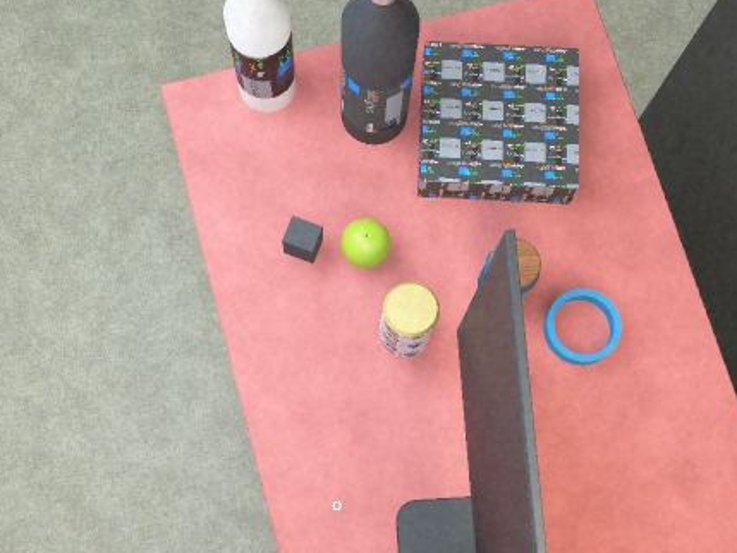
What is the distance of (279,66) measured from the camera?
127.2 centimetres

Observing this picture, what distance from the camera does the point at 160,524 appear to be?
1.983 m

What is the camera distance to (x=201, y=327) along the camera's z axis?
2.094 meters

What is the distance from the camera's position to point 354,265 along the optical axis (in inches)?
51.07

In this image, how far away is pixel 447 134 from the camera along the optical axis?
131.4cm

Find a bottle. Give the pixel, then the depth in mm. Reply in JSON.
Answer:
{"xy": [260, 35], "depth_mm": 1194}

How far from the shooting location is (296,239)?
1279 mm

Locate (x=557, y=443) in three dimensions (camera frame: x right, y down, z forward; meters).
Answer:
(0.233, 0.207, 1.268)

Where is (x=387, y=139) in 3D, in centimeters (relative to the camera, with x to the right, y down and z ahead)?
(2.4, -17.8, 136.5)

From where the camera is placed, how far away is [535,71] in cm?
134.1

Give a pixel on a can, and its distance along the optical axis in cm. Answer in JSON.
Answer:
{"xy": [409, 318], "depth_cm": 118.2}

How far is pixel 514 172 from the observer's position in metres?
1.302
